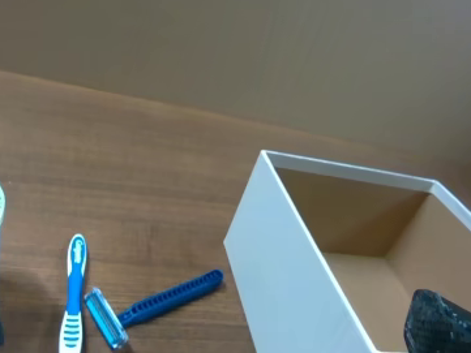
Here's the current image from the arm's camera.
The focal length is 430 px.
Input: Looking at this wrist camera image, in which direction, left or right, would the blue toothbrush at x=78, y=253 have to be shifted to sit in line with the gripper?
Output: Right.
Input: To bring the blue toothbrush at x=78, y=253 to the blue razor at x=200, y=285, should the robot move it toward the left or the right side of the image?
Output: Right.
